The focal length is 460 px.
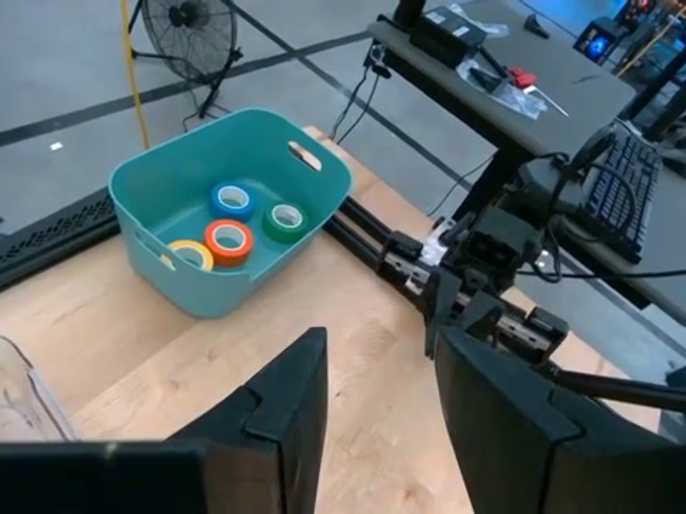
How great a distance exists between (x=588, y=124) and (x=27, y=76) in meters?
2.140

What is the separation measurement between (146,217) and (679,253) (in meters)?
1.004

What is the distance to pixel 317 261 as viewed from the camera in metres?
0.669

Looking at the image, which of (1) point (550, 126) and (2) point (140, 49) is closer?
(1) point (550, 126)

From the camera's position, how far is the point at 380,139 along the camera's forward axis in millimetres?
2529

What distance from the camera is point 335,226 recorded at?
71.3cm

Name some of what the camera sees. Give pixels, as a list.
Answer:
- keyboard (612, 170)

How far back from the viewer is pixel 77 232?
55.2cm

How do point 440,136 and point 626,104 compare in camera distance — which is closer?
point 626,104

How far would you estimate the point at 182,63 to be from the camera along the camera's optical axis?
223.5 cm

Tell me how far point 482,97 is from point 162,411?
778mm

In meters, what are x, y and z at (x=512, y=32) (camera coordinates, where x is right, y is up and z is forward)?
(0.427, 0.569, 1.173)

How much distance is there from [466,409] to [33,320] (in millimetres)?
528

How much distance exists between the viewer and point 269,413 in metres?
0.065

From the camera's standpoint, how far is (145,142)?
6.266 feet

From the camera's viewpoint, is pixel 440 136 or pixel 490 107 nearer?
pixel 490 107

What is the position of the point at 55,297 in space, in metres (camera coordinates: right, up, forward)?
(-0.319, -0.045, 0.503)

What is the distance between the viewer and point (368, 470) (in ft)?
1.646
